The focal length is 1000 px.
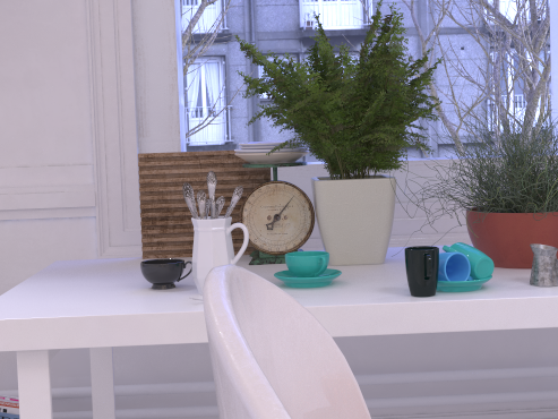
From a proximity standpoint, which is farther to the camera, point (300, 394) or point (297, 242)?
point (297, 242)

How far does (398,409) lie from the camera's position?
8.57 feet

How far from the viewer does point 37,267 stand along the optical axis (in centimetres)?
257

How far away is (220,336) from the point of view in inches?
10.8

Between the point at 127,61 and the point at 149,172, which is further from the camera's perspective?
the point at 127,61

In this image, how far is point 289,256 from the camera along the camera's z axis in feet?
5.77

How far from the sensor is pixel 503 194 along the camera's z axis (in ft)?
6.21

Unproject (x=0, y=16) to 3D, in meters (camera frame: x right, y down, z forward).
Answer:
(-0.70, -0.48, 2.52)

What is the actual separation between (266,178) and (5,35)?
804mm

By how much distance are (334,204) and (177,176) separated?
0.44m

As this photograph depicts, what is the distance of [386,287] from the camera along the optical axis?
5.66ft

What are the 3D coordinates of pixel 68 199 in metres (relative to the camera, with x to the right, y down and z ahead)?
(-0.53, -0.02, 2.53)

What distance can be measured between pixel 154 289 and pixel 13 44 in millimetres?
1019

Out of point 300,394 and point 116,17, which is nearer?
point 300,394

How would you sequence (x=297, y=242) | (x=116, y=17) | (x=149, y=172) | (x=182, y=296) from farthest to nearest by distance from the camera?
(x=116, y=17) → (x=149, y=172) → (x=297, y=242) → (x=182, y=296)

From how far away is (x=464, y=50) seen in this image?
587 centimetres

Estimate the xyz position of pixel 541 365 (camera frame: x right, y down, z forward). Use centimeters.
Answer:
(68, 40, 261)

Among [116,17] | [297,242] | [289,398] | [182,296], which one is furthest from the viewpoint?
[116,17]

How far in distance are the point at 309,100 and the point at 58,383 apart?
1.14 metres

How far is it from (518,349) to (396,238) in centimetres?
43

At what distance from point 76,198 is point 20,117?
0.25 m

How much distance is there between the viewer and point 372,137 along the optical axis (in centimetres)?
192

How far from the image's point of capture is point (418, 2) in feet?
19.2
